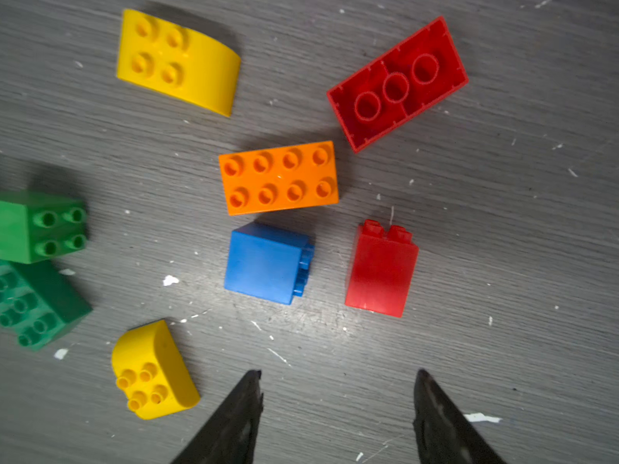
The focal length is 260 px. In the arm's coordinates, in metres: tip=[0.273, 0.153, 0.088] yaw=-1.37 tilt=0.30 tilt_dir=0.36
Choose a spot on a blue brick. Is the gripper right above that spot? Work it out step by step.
Blue brick: pixel (270, 253)
Spot straight below the gripper: (348, 297)
Gap right in the image ≈ -0.040 m
Gap up in the image ≈ 0.034 m
Image right, in the arm's axes = (cos(yaw), sin(yaw)) = (cos(-1.37), sin(-1.37)) = (0.199, -0.980)
Image up, in the arm's axes = (-sin(yaw), cos(yaw)) = (0.980, 0.199)
Move = gap right × image right + gap up × image up = -0.040 × (0.199, -0.980) + 0.034 × (0.980, 0.199) = (0.025, 0.046) m
Goal = tip + move = (0.273, 0.153) + (0.025, 0.046) = (0.298, 0.199) m
Distance to move = √(0.025² + 0.046²) = 0.052 m
Lined up (within 0.02 m)? 0.052 ≥ 0.02, so no
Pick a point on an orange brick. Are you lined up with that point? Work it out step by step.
Orange brick: pixel (275, 179)
Spot straight below the gripper: (348, 297)
Gap right in the image ≈ -0.040 m
Gap up in the image ≈ 0.069 m
Image right, in the arm's axes = (cos(yaw), sin(yaw)) = (cos(-1.37), sin(-1.37)) = (0.199, -0.980)
Image up, in the arm's axes = (-sin(yaw), cos(yaw)) = (0.980, 0.199)
Move = gap right × image right + gap up × image up = -0.040 × (0.199, -0.980) + 0.069 × (0.980, 0.199) = (0.060, 0.053) m
Goal = tip + move = (0.273, 0.153) + (0.060, 0.053) = (0.333, 0.206) m
Distance to move = √(0.060² + 0.053²) = 0.080 m
Lined up (within 0.02 m)? 0.080 ≥ 0.02, so no
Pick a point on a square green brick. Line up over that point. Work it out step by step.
Square green brick: pixel (35, 302)
Spot straight below the gripper: (348, 297)
Gap right in the image ≈ -0.194 m
Gap up in the image ≈ -0.001 m
Image right, in the arm's axes = (cos(yaw), sin(yaw)) = (cos(-1.37), sin(-1.37)) = (0.199, -0.980)
Image up, in the arm's axes = (-sin(yaw), cos(yaw)) = (0.980, 0.199)
Move = gap right × image right + gap up × image up = -0.194 × (0.199, -0.980) + (-0.001) × (0.980, 0.199) = (-0.040, 0.190) m
Goal = tip + move = (0.273, 0.153) + (-0.040, 0.190) = (0.233, 0.343) m
Distance to move = √((-0.040)² + 0.190²) = 0.194 m
Lined up already (within 0.02 m)? 0.194 ≥ 0.02, so no
